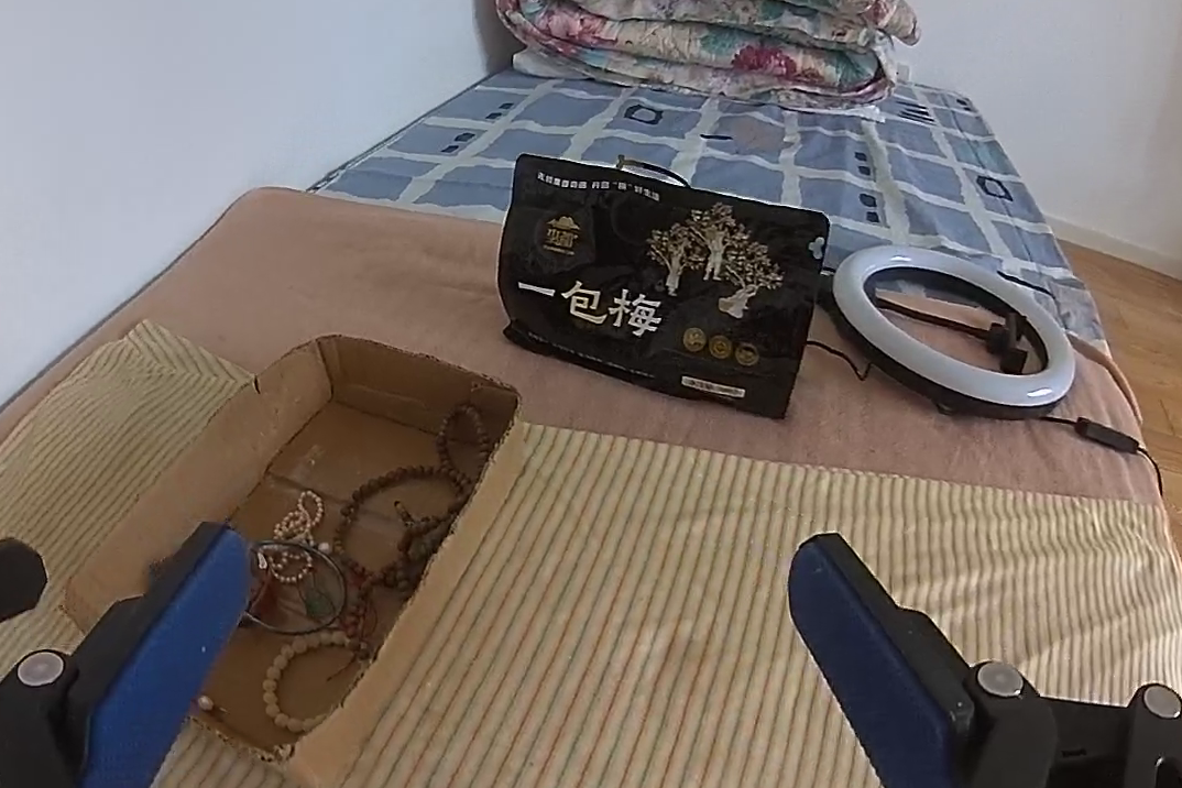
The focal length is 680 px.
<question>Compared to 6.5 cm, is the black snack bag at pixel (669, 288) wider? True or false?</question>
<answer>True.</answer>
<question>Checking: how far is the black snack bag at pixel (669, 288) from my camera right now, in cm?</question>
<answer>46.9 cm.</answer>
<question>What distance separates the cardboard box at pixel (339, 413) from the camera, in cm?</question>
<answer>47.5 cm.</answer>
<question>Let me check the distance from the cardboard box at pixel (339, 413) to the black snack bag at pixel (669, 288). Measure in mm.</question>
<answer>252 mm.</answer>
